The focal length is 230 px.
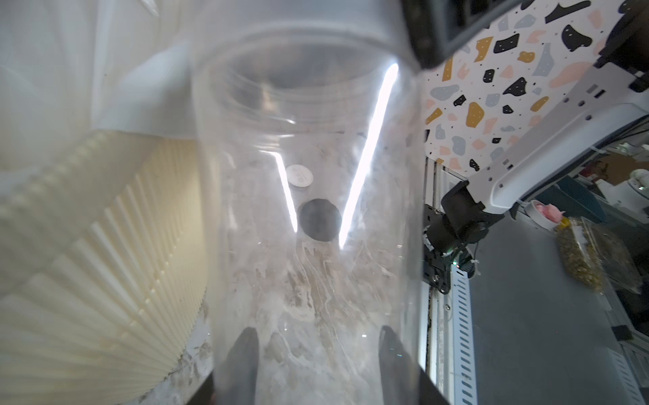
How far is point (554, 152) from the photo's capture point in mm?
298

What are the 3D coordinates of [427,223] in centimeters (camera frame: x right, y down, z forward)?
(24.2, 2.8, 51.7)

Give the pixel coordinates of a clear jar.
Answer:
(309,196)

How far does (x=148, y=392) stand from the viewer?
0.814ft

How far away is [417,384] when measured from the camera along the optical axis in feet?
0.209

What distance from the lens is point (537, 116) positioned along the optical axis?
53.6 cm

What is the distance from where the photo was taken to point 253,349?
8.02 inches

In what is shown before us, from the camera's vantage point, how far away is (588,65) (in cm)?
45.5

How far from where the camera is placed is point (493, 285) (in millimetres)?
495

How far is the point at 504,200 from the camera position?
362mm

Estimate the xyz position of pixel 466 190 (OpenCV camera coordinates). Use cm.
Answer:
(25.7, -3.3, 40.0)

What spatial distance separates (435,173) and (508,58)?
28.1 cm

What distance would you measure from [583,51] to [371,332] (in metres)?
0.653

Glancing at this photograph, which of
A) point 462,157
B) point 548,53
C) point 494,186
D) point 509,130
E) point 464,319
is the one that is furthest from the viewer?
point 462,157

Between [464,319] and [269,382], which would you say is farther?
[464,319]

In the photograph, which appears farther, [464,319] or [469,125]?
[469,125]

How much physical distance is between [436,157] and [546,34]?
31.0 centimetres

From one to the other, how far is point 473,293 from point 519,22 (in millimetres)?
518
